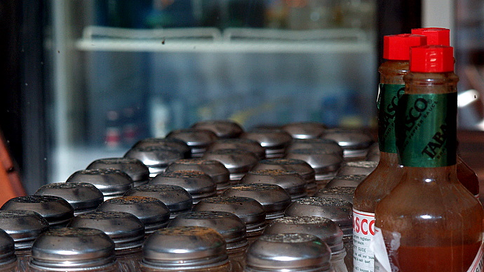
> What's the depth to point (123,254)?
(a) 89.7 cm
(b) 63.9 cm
a
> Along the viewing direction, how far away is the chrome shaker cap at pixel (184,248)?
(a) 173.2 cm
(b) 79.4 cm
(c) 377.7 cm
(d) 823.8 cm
b
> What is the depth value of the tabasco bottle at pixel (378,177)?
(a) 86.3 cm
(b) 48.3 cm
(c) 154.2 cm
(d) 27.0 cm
a
